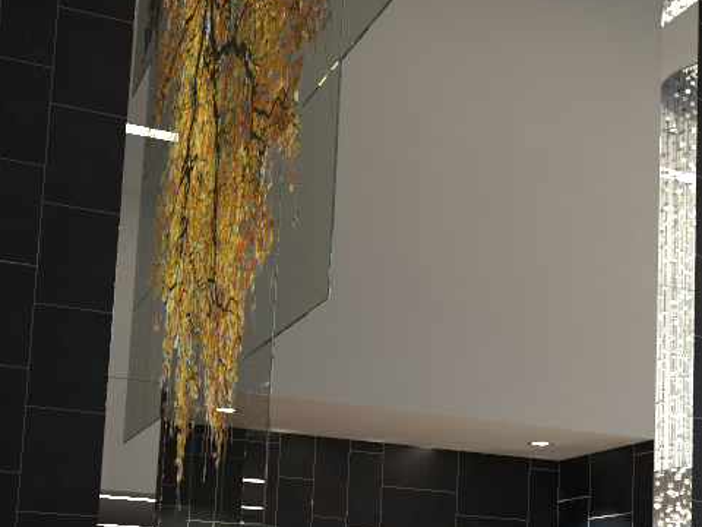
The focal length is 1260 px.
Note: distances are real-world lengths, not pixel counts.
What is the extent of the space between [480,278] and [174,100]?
325cm

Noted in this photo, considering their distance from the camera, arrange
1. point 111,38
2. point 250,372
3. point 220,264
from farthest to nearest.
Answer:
point 111,38 > point 220,264 > point 250,372

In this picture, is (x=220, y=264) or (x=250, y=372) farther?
(x=220, y=264)

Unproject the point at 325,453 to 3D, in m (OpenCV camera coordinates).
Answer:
(-0.18, 1.30, 8.65)

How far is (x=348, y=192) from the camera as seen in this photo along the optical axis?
7.77 meters

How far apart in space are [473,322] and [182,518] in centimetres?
401

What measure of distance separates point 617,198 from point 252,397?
5462 mm

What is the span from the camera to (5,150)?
714 cm

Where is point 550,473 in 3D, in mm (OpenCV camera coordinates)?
(1479, 1548, 9192)

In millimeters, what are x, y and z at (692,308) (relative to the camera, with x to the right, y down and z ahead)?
(2302, 292, 8420)

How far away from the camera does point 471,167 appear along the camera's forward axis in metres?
8.10

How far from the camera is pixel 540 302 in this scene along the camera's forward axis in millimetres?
8031

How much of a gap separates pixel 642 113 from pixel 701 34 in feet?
2.69

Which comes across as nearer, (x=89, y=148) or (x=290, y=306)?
(x=290, y=306)

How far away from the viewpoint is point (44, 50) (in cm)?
735

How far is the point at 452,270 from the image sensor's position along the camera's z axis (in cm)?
787

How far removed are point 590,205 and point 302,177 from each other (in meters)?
5.38

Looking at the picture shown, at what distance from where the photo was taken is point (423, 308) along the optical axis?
305 inches

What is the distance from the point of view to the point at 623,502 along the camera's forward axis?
8290mm

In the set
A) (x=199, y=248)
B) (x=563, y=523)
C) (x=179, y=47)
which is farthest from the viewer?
(x=563, y=523)

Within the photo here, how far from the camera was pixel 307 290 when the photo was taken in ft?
10.0

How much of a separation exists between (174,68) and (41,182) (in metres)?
2.21

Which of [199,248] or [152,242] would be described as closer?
[199,248]
